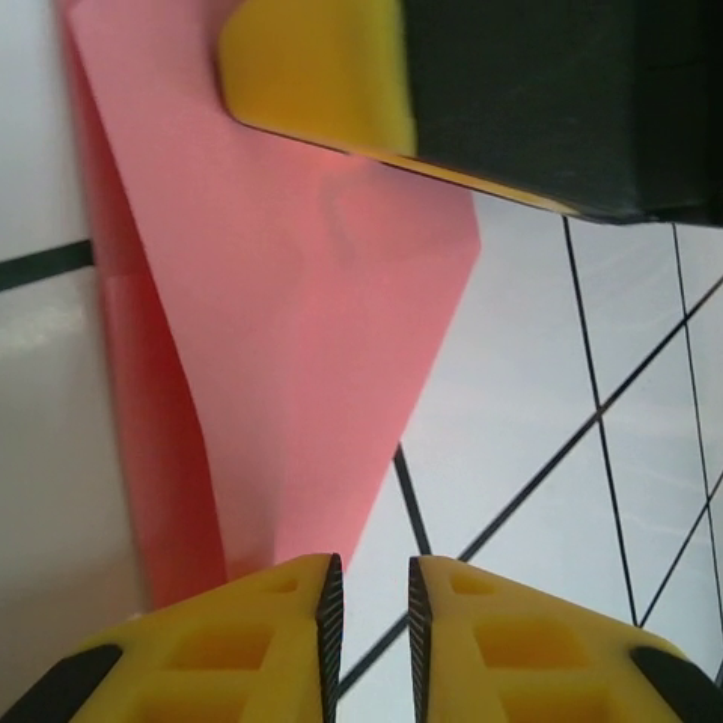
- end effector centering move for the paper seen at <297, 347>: 1 inch to the left and 1 inch up
